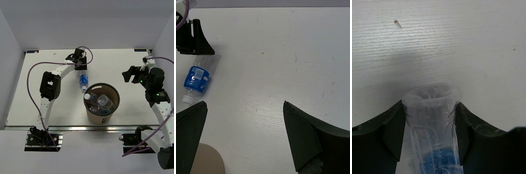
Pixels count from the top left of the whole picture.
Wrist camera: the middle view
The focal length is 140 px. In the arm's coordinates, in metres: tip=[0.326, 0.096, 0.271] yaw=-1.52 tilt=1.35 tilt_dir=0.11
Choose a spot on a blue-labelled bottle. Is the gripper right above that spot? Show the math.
Blue-labelled bottle: pixel (197, 79)
Spot straight below the gripper: (271, 136)
Error right in the image ≈ -0.209 m
Error up in the image ≈ 0.162 m
Image right, in the arm's axes = (cos(yaw), sin(yaw)) = (cos(-1.52), sin(-1.52)) = (0.051, -0.999)
Image up, in the arm's axes = (-sin(yaw), cos(yaw)) = (0.999, 0.051)
Move = error right * image right + error up * image up = -0.209 * (0.051, -0.999) + 0.162 * (0.999, 0.051) = (0.151, 0.217) m
New position = tip + move = (0.326, 0.096) + (0.151, 0.217) = (0.477, 0.313) m
Length of the move = sqrt(0.151^2 + 0.217^2) = 0.264 m
Lined up (within 0.02 m)? 0.264 >= 0.02, so no
